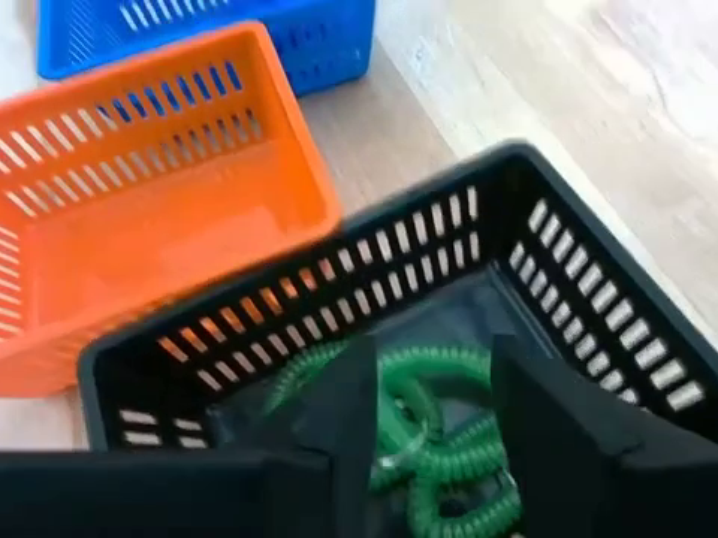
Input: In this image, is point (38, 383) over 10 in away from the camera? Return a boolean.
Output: False
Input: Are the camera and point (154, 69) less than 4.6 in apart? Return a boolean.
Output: False
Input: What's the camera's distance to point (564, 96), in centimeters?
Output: About 22.7 cm.
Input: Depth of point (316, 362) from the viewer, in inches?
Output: About 7.0 in.
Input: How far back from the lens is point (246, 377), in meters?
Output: About 0.179 m.
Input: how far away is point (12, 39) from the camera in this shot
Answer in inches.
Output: About 12.3 in.
